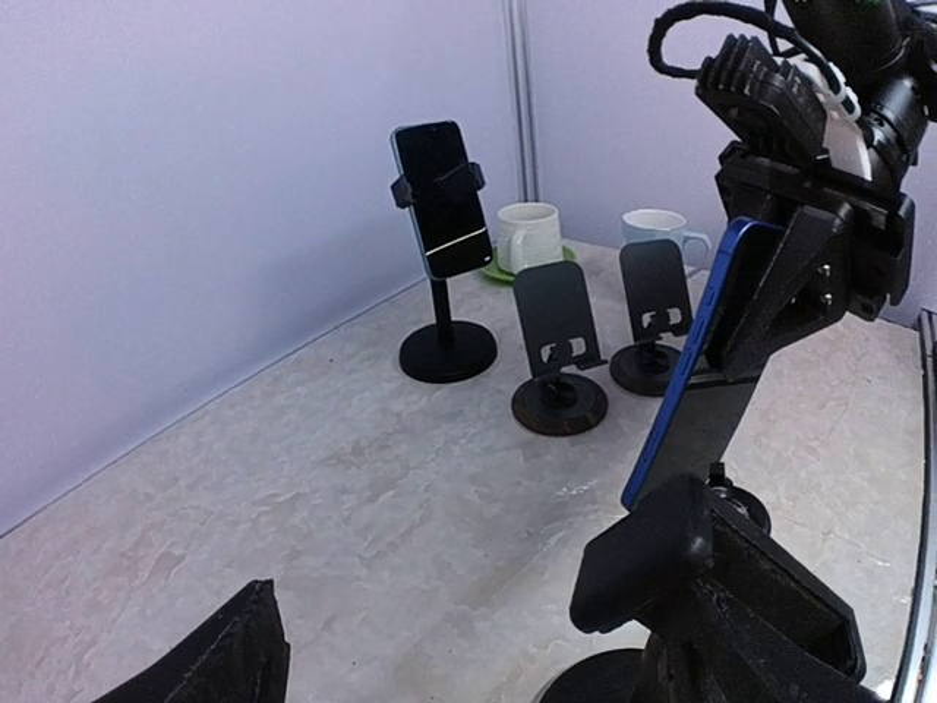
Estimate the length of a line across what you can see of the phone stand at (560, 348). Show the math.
Actual size: about 15.6 cm
Opposite edges: (560, 262), (560, 435)
Size in the image = 435 - 262 = 173 px
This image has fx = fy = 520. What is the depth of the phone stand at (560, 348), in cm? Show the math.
Depth = focal length * actual size / size in the image = 520 * 15.6 / 173 = 46.9 cm
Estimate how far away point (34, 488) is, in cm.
43.1
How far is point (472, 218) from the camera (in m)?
0.473
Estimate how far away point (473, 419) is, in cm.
50.0
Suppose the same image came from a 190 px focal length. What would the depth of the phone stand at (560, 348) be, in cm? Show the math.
Depth = focal length * actual size / size in the image = 190 * 15.6 / 173 = 17.1 cm
